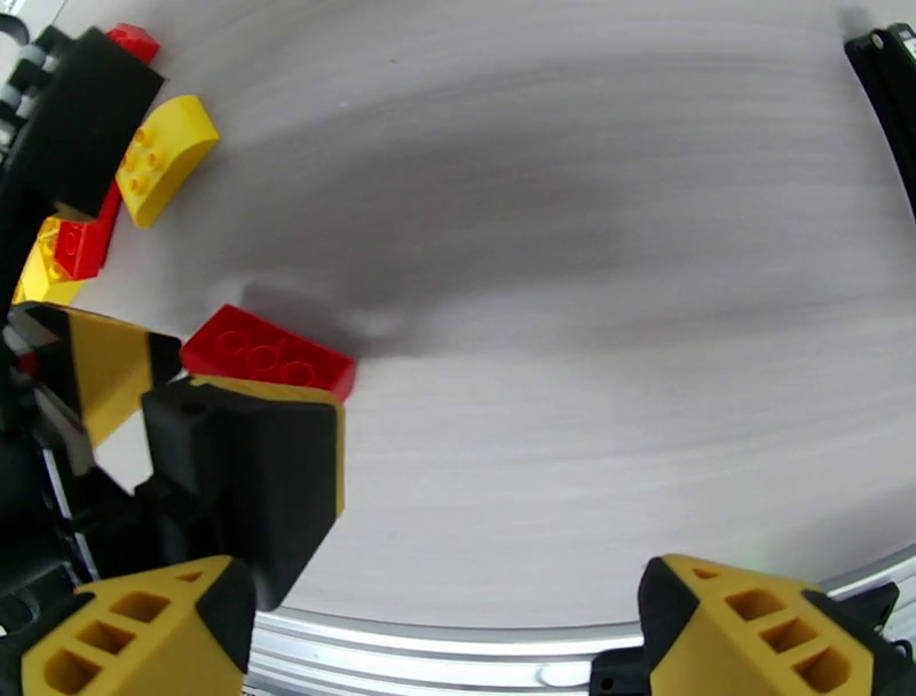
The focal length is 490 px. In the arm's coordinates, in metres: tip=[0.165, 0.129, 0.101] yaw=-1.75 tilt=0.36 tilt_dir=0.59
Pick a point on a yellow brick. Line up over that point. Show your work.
Yellow brick: pixel (176, 136)
Going straight down, the gripper lands at: (523, 433)
Error right in the picture ≈ -0.142 m
Error up in the picture ≈ 0.123 m
Picture right, in the arm's axes = (cos(yaw), sin(yaw)) = (cos(-1.75), sin(-1.75)) = (-0.178, -0.984)
Picture up, in the arm's axes = (-sin(yaw), cos(yaw)) = (0.984, -0.178)
Move = error right · picture right + error up · picture up = -0.142 · (-0.178, -0.984) + 0.123 · (0.984, -0.178) = (0.146, 0.118) m
Goal = tip + move = (0.165, 0.129) + (0.146, 0.118) = (0.311, 0.247) m
Distance to move = √(0.146² + 0.118²) = 0.188 m
Lined up already (within 0.02 m)? 0.188 ≥ 0.02, so no
